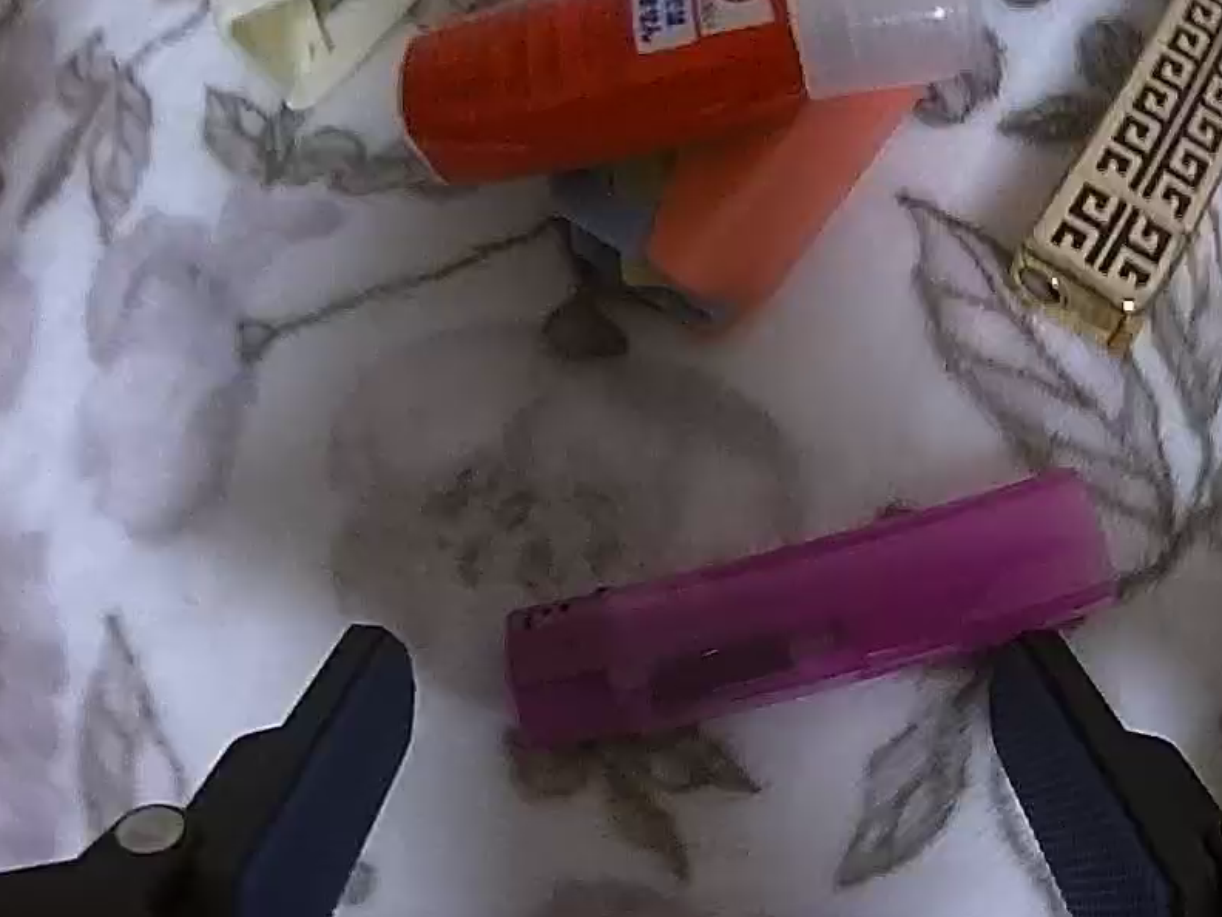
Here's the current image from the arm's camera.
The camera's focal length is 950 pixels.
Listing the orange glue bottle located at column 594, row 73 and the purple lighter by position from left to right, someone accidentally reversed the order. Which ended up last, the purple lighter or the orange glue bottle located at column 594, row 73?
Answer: The orange glue bottle.
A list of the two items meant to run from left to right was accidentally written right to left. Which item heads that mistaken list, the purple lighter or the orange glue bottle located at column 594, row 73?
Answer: The purple lighter.
